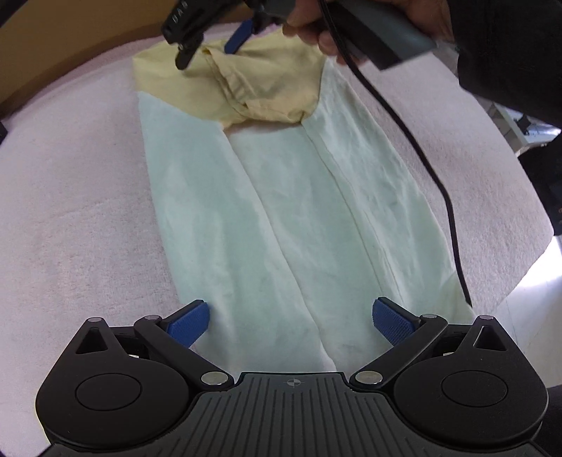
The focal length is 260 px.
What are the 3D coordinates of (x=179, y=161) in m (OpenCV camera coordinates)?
(-0.083, -0.059, 0.178)

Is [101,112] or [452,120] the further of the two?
[452,120]

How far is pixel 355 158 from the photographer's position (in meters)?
0.200

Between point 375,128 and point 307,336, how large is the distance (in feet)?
0.609

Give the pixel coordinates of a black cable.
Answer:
(421,158)

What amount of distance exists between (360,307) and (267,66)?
22.8 centimetres

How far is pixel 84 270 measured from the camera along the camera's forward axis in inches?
5.64

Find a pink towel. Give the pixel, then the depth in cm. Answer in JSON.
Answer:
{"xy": [77, 196], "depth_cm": 15.8}

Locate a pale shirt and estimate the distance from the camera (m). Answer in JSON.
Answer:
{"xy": [281, 218], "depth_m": 0.174}

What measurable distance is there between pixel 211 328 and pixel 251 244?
0.058m

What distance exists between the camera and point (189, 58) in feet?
0.533

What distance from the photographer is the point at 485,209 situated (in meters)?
0.216

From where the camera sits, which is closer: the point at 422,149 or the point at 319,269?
the point at 319,269

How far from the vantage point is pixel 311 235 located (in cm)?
17.4

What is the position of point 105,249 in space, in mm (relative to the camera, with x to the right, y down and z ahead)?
(-130, 7, 151)

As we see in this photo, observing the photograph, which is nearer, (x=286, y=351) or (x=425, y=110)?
(x=286, y=351)

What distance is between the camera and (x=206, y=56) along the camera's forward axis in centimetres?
20.8

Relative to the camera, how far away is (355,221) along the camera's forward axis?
18.1 cm

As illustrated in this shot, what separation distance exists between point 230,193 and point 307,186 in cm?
5.5

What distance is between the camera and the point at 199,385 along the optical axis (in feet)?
0.189
